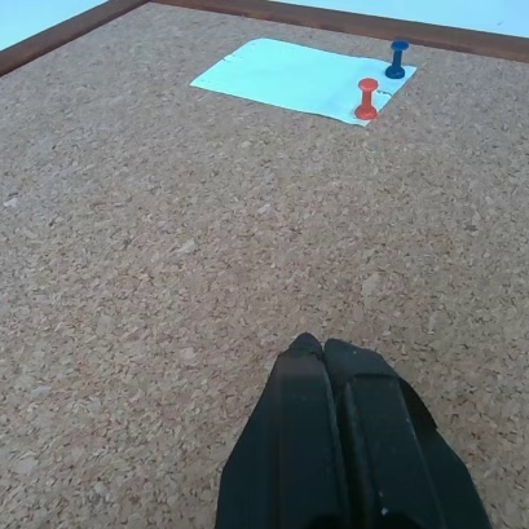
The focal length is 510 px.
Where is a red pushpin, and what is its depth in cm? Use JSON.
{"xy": [366, 98], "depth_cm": 17.5}
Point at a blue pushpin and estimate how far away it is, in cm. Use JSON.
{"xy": [396, 58], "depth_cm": 19.4}
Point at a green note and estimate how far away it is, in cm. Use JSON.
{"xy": [299, 78], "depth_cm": 19.9}
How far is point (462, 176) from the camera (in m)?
0.15
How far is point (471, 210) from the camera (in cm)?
14.1
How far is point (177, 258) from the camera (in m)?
0.13
